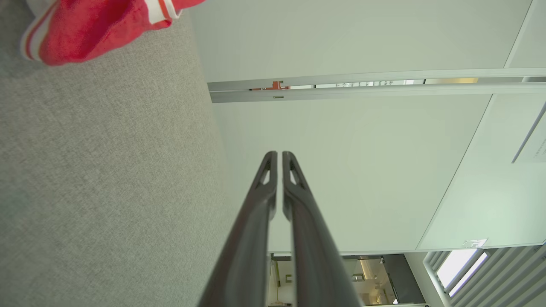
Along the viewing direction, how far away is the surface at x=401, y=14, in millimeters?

About 580 mm.

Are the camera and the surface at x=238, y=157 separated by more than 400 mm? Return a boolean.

True

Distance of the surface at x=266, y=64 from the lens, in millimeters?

About 678 mm.

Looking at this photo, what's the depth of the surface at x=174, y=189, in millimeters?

About 264 mm.

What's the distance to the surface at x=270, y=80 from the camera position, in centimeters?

About 70.4 cm.

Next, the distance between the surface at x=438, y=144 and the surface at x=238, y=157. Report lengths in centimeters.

About 79.0 cm.

